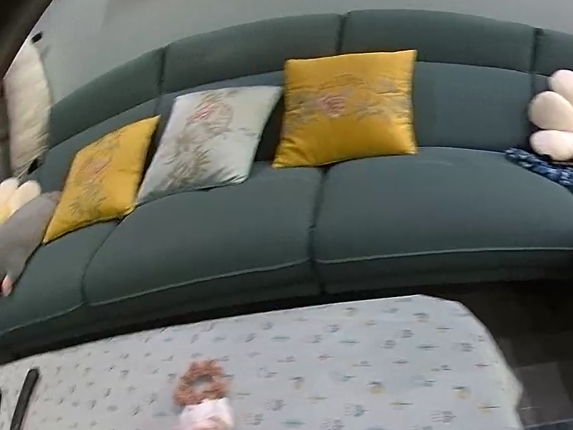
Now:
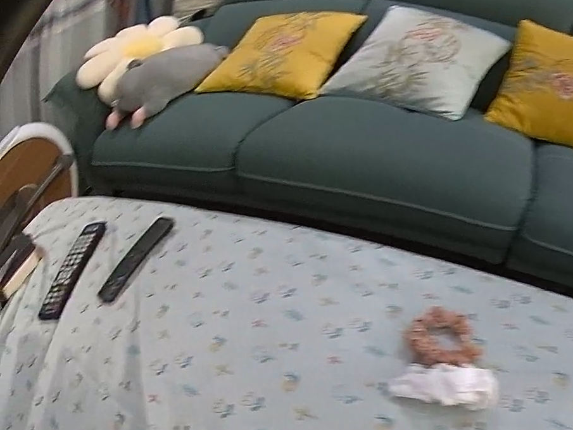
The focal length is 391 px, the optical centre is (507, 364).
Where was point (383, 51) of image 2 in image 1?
[172, 145]
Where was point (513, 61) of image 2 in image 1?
[286, 102]
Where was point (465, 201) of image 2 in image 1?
[257, 253]
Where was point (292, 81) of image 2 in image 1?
[111, 203]
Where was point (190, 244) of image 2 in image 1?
[50, 382]
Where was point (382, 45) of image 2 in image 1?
[171, 140]
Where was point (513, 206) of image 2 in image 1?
[300, 239]
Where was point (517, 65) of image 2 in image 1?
[290, 105]
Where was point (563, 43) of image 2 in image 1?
[325, 66]
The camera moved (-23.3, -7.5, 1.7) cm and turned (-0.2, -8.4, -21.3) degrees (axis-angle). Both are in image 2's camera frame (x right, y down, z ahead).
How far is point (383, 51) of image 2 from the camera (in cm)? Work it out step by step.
Match in image 1: (172, 145)
Lens distortion: too large to triangulate
Depth by eye ≈ 77.6 cm
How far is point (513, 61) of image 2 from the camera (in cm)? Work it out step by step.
Match in image 1: (286, 102)
Lens distortion: too large to triangulate
Depth by eye ≈ 90.6 cm
